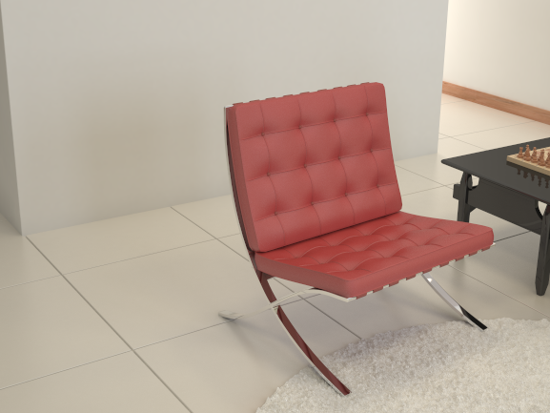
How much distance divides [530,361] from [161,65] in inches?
84.6

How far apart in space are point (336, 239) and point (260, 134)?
0.47 m

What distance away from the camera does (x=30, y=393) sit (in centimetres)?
270

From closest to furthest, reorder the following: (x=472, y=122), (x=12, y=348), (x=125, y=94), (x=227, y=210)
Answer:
(x=12, y=348), (x=125, y=94), (x=227, y=210), (x=472, y=122)

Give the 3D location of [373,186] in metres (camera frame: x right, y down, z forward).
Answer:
(0.37, -0.08, 3.17)

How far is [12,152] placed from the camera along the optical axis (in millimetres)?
3740

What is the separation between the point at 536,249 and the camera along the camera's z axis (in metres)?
3.73

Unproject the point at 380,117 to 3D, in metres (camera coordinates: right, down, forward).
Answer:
(0.40, -0.34, 3.20)

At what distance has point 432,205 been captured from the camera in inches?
167

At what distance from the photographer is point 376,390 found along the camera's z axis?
2669 millimetres

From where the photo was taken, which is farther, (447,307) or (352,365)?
(447,307)

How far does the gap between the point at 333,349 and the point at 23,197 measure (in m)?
1.66

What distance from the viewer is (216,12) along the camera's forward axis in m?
4.02

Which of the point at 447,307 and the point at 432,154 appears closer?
the point at 447,307

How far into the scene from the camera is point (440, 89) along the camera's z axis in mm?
4956

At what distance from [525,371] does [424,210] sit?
1510 mm

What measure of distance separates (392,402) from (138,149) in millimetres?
1946

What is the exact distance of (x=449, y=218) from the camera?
4079 millimetres

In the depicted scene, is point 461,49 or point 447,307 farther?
point 461,49

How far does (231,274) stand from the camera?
138 inches

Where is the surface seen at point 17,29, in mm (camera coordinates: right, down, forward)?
(-1058, -734, 3563)

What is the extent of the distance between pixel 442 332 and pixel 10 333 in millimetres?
1519

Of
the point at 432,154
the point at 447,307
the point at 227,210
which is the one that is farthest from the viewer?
the point at 432,154
